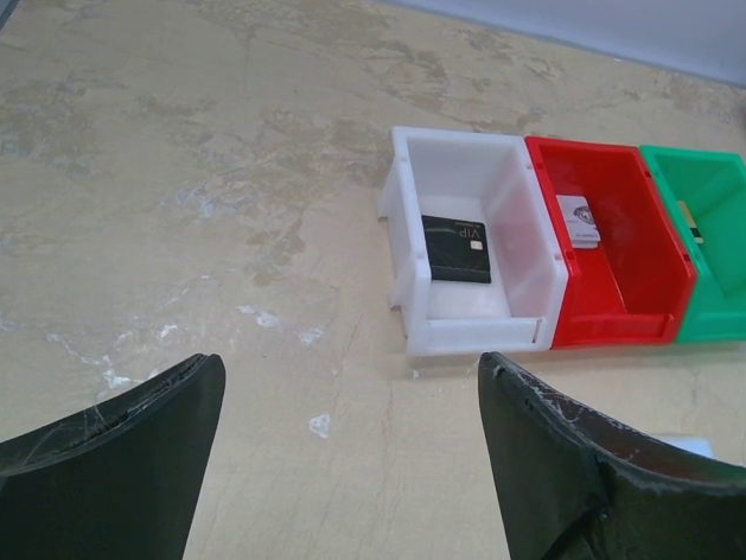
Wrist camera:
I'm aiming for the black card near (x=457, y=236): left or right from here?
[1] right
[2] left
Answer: 1
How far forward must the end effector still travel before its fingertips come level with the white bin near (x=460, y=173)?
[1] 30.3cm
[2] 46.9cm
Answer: 1
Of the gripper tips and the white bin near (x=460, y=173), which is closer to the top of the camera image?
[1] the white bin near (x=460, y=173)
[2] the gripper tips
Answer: 1
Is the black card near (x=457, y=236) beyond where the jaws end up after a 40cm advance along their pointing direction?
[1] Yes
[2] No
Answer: 2
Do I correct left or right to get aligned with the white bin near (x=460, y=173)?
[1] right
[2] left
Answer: 1
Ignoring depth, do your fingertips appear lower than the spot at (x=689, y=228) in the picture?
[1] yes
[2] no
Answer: 1
